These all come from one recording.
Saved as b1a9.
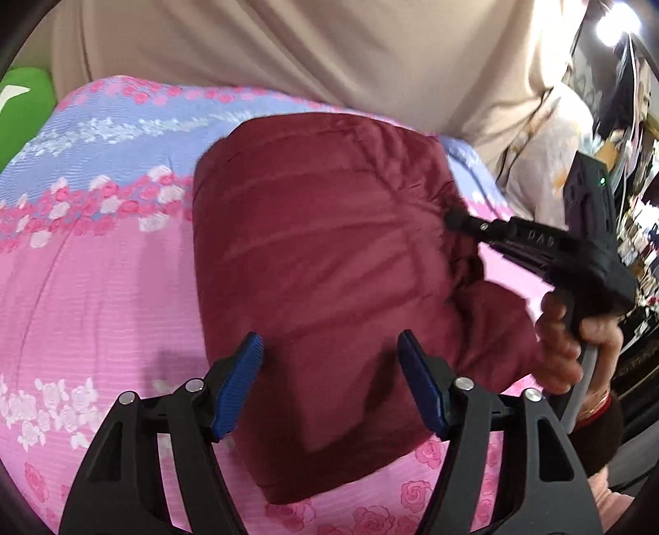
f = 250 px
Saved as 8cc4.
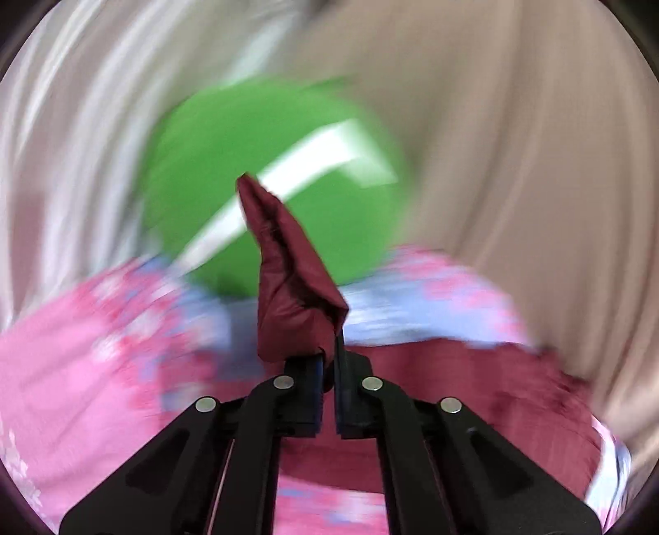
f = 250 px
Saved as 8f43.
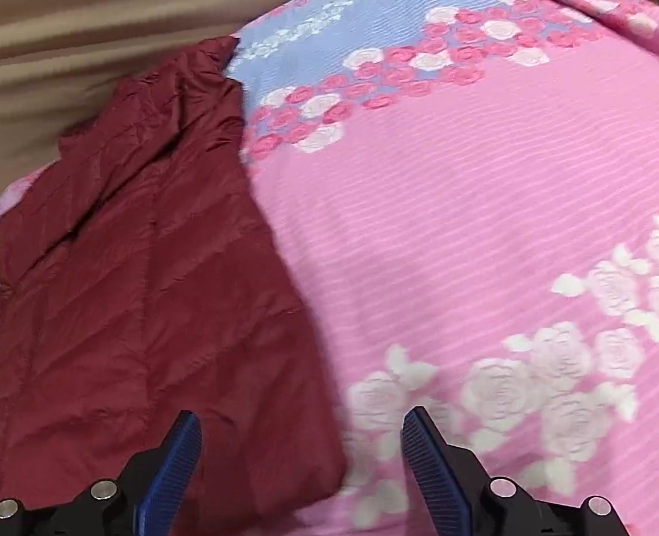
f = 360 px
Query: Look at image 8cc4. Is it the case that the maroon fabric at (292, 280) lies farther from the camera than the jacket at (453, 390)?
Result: No.
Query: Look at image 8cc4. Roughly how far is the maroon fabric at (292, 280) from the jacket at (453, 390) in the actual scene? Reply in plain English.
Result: Close to 11.2 inches.
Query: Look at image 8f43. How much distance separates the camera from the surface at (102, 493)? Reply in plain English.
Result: Approximately 2.3 inches.
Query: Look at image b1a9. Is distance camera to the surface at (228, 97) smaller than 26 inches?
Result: Yes.
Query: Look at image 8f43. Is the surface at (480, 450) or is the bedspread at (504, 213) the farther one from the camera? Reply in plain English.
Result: The bedspread at (504, 213) is further away.
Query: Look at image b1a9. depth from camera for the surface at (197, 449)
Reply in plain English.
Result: The camera is 1.7 inches from the surface at (197, 449).
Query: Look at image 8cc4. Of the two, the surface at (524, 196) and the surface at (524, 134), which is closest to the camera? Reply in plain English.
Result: That's the surface at (524, 134).
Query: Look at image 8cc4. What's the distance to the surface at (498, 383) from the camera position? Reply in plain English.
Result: Maybe 12.1 inches.
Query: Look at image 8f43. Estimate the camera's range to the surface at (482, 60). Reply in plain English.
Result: I'd estimate 9.7 inches.
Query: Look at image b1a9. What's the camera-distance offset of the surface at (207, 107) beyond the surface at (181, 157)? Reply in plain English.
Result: Roughly 2.9 inches farther from the camera.
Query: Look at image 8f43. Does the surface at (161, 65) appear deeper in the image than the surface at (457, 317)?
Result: Yes.
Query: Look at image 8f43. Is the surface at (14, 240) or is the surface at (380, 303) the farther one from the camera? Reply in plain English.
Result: The surface at (14, 240) is farther.
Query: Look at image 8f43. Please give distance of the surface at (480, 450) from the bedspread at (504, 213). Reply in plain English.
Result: My estimate is 4.3 inches.
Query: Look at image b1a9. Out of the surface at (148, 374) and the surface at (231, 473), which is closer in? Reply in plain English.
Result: Should be the surface at (231, 473).
